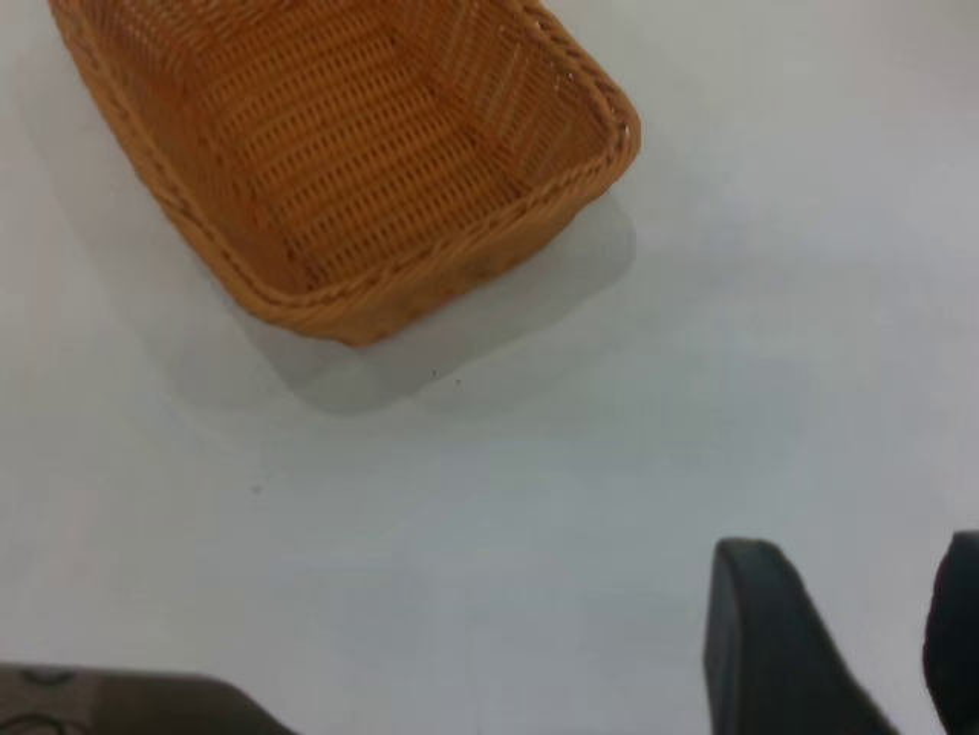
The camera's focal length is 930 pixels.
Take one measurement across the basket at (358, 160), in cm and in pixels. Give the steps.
Actual span ≈ 20.5 cm
Edge pixels: (138, 172), (623, 172)
Apparent span = 623 − 138 = 485 px
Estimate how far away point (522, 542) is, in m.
0.422
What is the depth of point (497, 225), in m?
0.391
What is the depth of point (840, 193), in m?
0.500
